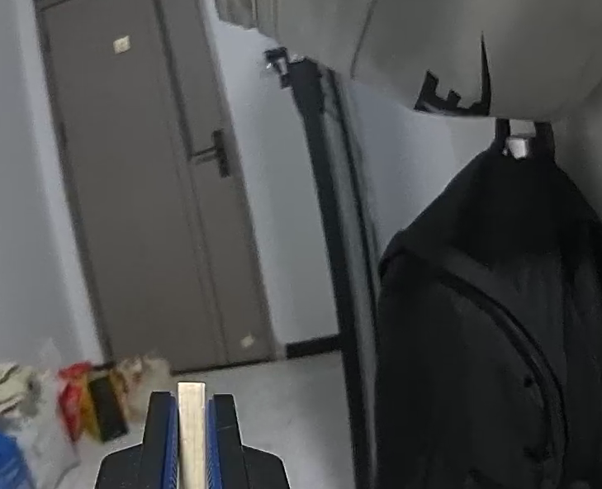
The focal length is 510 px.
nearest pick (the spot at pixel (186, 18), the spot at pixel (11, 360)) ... The spot at pixel (11, 360).
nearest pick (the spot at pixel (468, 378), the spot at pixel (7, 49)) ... The spot at pixel (468, 378).
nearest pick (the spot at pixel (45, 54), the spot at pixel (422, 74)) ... The spot at pixel (422, 74).
